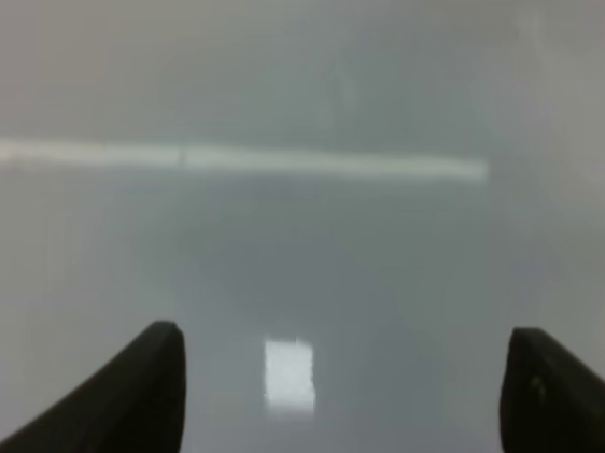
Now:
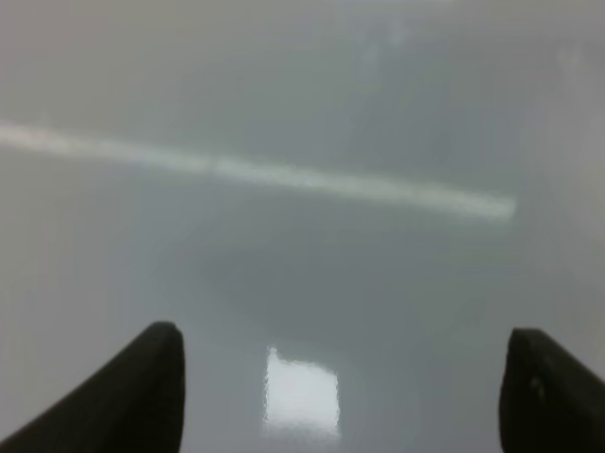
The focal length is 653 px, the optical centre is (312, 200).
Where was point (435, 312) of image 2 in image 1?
[406, 373]
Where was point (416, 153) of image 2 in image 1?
[366, 214]
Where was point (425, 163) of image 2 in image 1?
[377, 222]
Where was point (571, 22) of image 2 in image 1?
[507, 61]
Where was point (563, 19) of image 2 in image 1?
[499, 60]
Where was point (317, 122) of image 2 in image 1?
[260, 194]
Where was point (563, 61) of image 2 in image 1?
[504, 103]
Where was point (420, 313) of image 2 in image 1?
[391, 376]
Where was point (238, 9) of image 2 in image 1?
[161, 86]
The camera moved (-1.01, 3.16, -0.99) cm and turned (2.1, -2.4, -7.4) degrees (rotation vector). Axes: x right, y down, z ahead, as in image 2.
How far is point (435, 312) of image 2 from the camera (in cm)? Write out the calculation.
Match in image 1: (406, 373)
Lens distortion: small
Without the rotation = (406, 373) rotated by (-2.1, 2.4, 7.4) degrees = (410, 413)
Shift in y = 413 - 312 = 101 px
Pixels from centre = 413 - 200 = 213 px
Depth = (focal length × move down - pixels from centre × move ahead) / shift = (653 × 3.16 - 213 × (-0.99)) / 101 = (2063.48 - (-210.87)) / 101 = 2274.35 / 101 = 22.5 cm
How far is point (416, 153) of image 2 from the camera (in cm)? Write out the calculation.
Match in image 1: (366, 214)
Lens distortion: small
Without the rotation = (366, 214) rotated by (-2.1, 2.4, 7.4) degrees = (390, 247)
Shift in y = 247 - 153 = 94 px
Pixels from centre = 247 - 200 = 47 px
Depth = (focal length × move down - pixels from centre × move ahead) / shift = (653 × 3.16 - 47 × (-0.99)) / 94 = (2063.48 - (-46.53)) / 94 = 2110.01 / 94 = 22.4 cm
